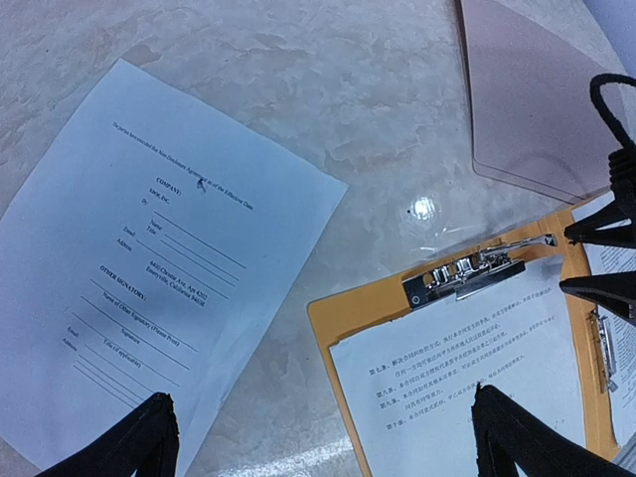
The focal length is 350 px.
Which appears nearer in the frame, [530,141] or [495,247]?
[495,247]

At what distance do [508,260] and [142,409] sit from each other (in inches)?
10.56

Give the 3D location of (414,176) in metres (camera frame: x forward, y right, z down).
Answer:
(0.262, 0.074, -0.048)

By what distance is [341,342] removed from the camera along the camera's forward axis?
8.84 inches

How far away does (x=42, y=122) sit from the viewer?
206mm

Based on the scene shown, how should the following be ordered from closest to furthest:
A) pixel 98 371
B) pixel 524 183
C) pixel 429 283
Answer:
pixel 98 371, pixel 429 283, pixel 524 183

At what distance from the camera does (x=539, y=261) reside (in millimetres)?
267

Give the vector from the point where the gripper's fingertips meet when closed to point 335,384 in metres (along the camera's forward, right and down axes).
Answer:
(0.125, 0.010, 0.045)

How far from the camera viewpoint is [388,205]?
0.252 m

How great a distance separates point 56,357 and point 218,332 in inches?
4.68

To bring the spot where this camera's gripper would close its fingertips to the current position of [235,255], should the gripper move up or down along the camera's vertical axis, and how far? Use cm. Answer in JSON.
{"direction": "up", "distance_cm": 4.0}

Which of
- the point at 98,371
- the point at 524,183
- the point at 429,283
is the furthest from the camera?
the point at 524,183

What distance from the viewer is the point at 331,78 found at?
0.867 ft

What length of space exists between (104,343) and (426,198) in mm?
252

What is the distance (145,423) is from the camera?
7.6 centimetres

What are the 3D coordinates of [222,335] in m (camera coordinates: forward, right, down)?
(0.209, -0.061, 0.060)

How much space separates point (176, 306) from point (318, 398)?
11.0 cm

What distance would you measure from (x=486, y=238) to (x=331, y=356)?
0.156 meters

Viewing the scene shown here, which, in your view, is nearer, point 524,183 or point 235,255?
point 235,255

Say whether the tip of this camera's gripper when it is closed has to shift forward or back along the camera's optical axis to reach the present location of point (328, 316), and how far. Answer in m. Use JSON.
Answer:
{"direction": "forward", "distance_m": 0.133}

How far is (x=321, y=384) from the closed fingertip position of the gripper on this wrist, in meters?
0.131

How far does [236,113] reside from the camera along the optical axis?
0.241 meters

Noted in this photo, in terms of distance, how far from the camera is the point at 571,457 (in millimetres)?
50

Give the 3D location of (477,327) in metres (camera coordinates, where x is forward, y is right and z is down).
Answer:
(0.243, 0.121, 0.067)

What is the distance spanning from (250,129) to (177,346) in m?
0.156

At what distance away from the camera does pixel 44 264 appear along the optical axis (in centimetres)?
19.0

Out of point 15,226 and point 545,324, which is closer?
point 15,226
